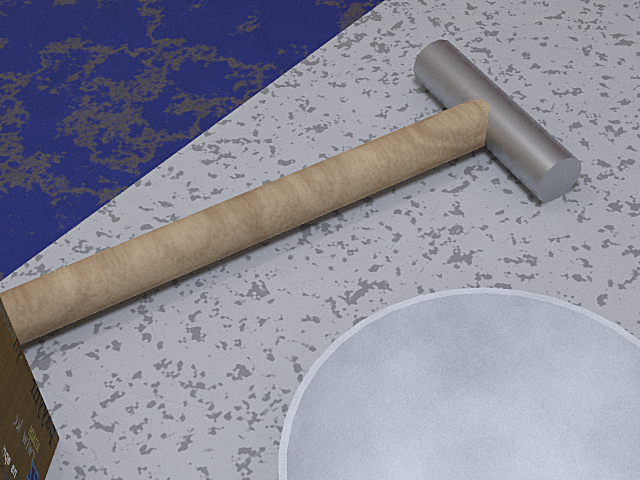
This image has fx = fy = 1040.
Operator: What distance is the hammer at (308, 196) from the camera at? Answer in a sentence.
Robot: The scene depth at the hammer at (308, 196) is 489 mm.
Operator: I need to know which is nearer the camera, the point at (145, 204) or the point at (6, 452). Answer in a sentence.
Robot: Weighing the point at (145, 204) against the point at (6, 452) for camera distance, the nearer is the point at (6, 452).
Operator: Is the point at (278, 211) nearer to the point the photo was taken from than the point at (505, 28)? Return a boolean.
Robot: True
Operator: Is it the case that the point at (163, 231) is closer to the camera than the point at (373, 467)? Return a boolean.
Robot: False
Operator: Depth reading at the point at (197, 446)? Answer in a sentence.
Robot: From the lens, the point at (197, 446) is about 424 mm away.
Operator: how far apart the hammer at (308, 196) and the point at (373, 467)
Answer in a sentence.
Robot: In the real scene, the hammer at (308, 196) and the point at (373, 467) are separated by 140 mm, point to point.
